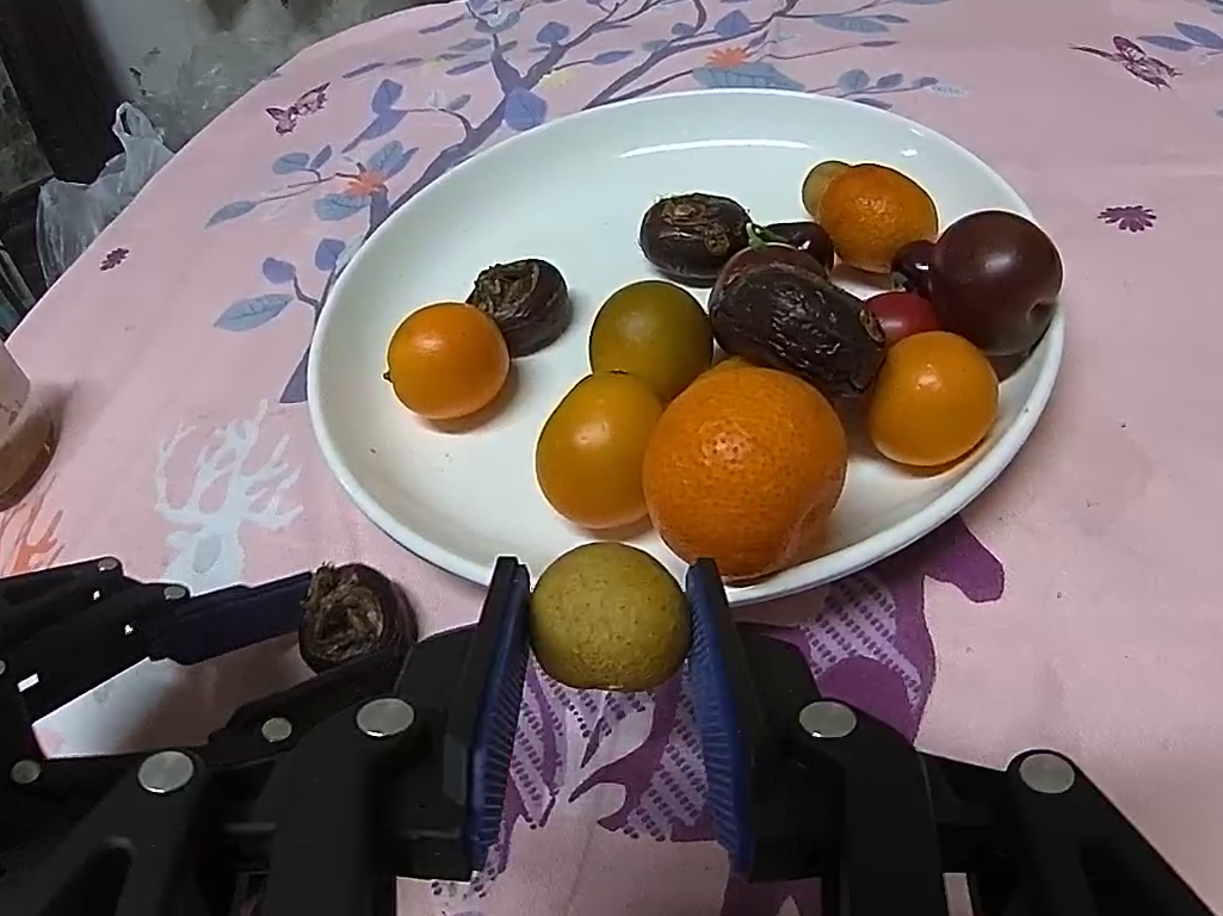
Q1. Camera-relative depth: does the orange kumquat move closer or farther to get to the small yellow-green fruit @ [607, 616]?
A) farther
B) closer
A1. B) closer

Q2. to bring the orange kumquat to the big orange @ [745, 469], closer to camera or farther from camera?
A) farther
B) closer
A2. B) closer

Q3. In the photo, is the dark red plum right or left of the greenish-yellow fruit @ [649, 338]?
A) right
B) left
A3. A) right

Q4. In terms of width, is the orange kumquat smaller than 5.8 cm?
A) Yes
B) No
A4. A) Yes

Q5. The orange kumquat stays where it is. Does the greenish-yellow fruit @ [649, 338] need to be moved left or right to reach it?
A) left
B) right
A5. A) left

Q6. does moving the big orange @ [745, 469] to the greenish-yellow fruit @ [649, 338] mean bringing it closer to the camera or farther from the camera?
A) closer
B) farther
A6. B) farther

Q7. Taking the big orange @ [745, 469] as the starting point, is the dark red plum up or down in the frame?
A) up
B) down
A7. A) up

